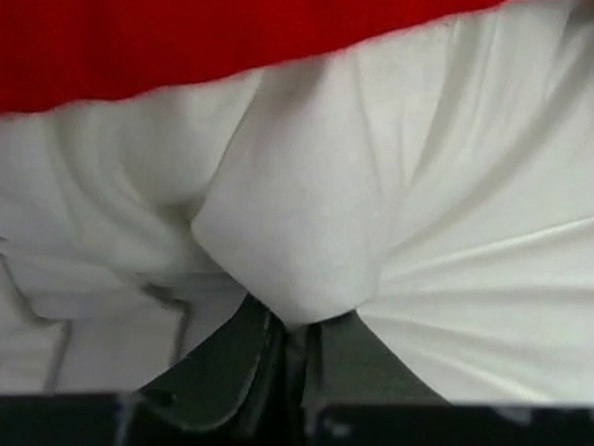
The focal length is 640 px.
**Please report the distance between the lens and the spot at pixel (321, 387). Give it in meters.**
Depth: 0.080 m.

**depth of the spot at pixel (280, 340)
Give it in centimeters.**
Approximately 10.0 cm.

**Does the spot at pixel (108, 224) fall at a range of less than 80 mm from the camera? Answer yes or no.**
no

